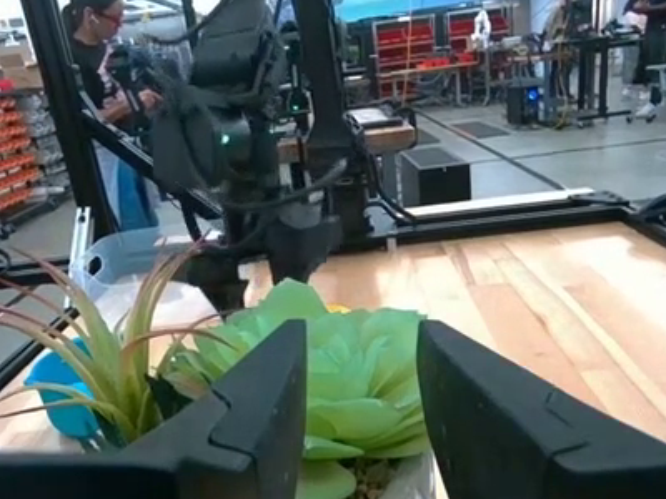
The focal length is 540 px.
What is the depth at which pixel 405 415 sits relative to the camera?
160mm

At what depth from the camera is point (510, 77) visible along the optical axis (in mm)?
5480

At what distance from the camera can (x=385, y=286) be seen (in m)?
0.639

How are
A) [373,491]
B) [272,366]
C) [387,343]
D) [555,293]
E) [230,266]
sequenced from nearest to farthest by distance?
[272,366] < [373,491] < [387,343] < [230,266] < [555,293]

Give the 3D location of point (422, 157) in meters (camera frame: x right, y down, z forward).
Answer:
(0.454, -0.474, 2.823)

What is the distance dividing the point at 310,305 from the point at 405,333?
0.037 meters

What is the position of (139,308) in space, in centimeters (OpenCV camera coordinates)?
(-7.3, 2.2, 19.9)

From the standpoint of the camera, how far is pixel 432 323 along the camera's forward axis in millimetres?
108

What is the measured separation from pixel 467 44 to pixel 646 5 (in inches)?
59.48

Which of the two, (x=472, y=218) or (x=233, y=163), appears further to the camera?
(x=472, y=218)

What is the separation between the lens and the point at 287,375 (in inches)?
3.18

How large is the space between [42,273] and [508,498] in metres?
0.862

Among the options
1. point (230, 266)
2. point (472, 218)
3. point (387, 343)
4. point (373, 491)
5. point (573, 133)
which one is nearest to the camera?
point (373, 491)

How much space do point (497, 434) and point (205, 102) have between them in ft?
1.250

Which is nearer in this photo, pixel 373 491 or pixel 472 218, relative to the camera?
pixel 373 491

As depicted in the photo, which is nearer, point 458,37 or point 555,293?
point 555,293

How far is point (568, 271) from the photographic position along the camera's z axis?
2.014ft

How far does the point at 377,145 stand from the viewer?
2039mm

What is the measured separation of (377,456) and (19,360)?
1.724 feet

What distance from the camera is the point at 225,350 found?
0.175 metres

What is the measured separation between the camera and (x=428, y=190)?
255.7 centimetres

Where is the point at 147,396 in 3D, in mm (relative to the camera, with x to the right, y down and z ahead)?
(-67, 53, 190)

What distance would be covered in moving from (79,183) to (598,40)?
5.399m
